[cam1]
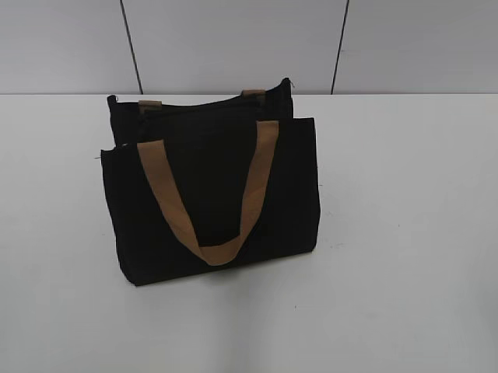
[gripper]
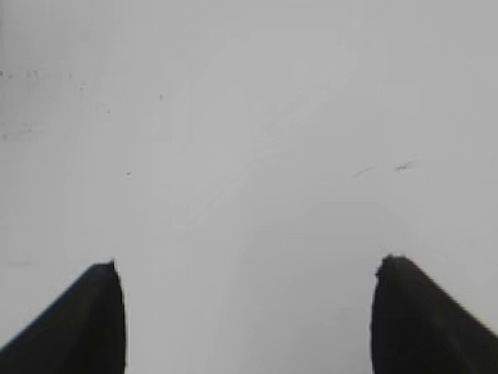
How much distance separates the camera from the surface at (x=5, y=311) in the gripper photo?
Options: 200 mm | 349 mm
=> 349 mm
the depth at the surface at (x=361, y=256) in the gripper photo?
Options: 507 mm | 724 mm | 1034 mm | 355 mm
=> 355 mm
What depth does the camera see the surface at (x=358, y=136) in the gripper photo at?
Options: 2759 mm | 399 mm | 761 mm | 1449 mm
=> 399 mm
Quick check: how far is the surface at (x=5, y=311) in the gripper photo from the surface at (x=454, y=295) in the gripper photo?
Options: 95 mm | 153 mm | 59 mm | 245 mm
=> 245 mm
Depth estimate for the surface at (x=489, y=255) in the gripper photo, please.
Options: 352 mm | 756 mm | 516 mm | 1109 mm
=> 352 mm
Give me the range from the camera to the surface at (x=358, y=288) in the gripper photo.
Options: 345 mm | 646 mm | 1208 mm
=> 345 mm
